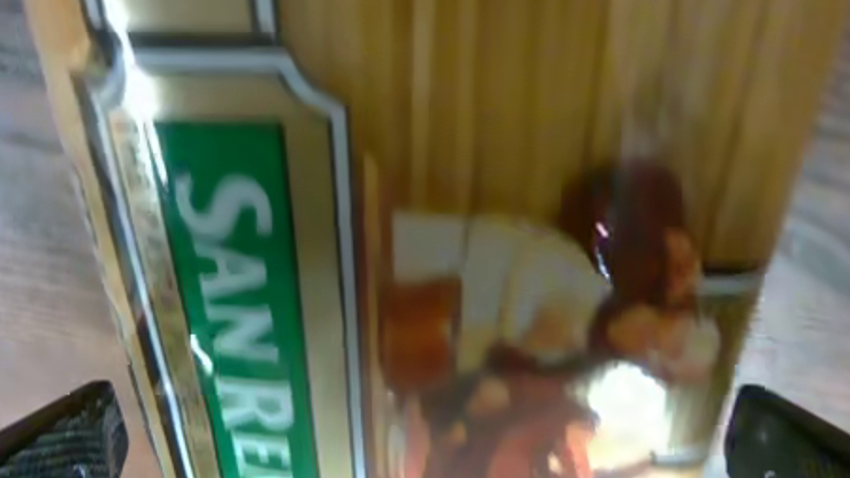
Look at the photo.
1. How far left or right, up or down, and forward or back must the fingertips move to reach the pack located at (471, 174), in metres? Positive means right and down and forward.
(+0.005, -0.048, -0.018)
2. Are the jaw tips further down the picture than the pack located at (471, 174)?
yes
